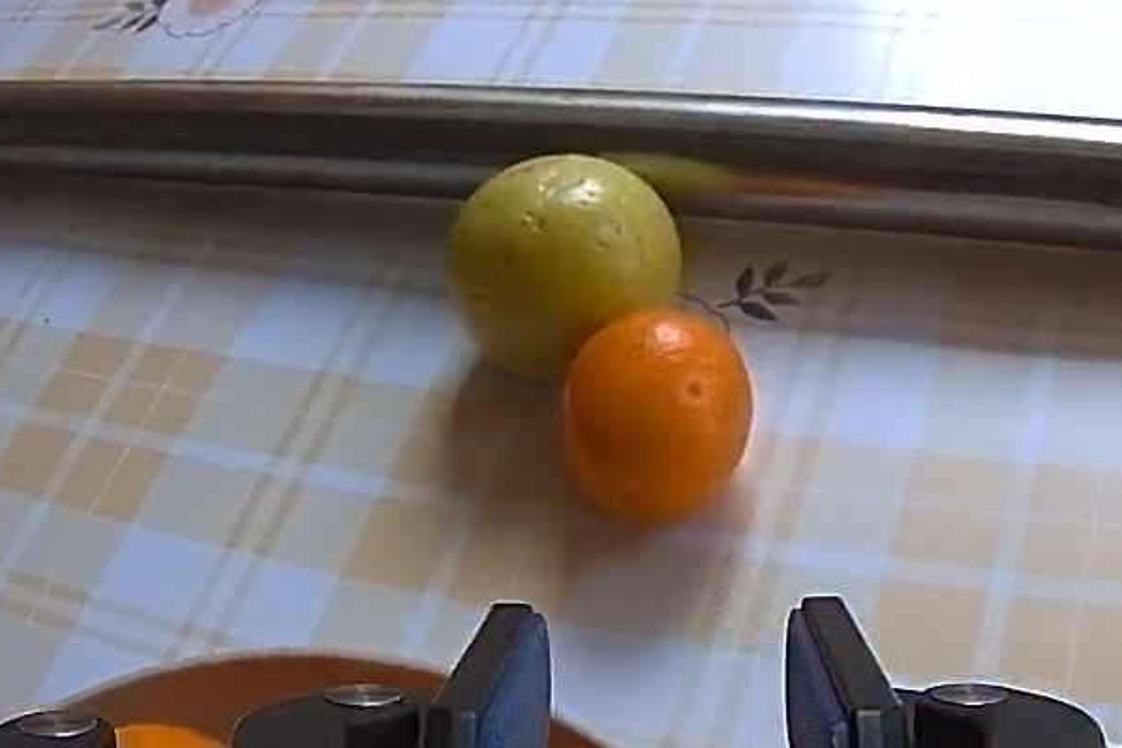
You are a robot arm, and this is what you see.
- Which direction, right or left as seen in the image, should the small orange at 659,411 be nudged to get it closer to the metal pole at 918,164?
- Right.
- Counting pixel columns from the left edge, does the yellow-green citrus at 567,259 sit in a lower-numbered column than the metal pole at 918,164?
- Yes.
